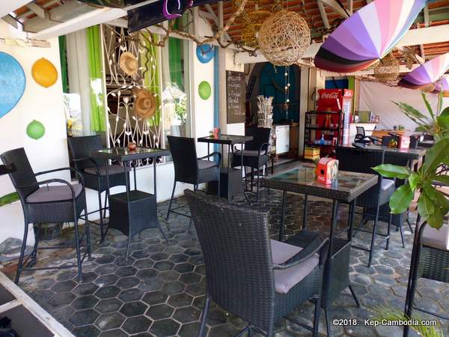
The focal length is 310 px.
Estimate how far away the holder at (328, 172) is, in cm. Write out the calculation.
Opposite edges: (326, 157), (326, 185)
Real size ≈ 18.0 cm
Apparent size = 185 - 157 = 28 px
Depth = focal length × real size / apparent size = 310 × 18.0 / 28 = 199.3 cm
